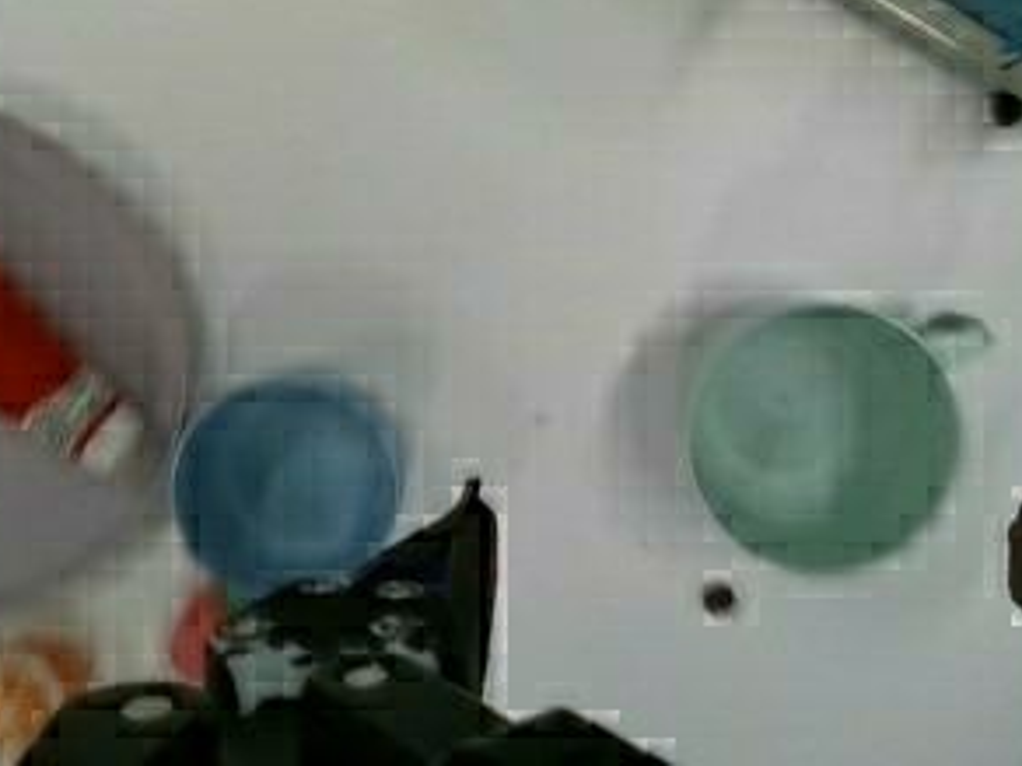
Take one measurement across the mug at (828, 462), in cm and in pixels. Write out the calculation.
Actual size ~ 11.9 cm
Edge pixels: (819, 572), (842, 307)
Size in the image = sqrt((842 - 819)**2 + (572 - 307)**2) = 266 px
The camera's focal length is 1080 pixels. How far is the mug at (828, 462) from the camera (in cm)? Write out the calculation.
Distance from the camera = focal length * actual size / size in the image = 1080 * 11.9 / 266 = 48.3 cm
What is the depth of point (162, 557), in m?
0.508
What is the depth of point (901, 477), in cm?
47.8
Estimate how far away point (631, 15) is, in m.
0.518
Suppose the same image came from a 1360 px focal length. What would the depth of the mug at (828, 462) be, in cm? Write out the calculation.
Distance from the camera = focal length * actual size / size in the image = 1360 * 11.9 / 266 = 60.8 cm
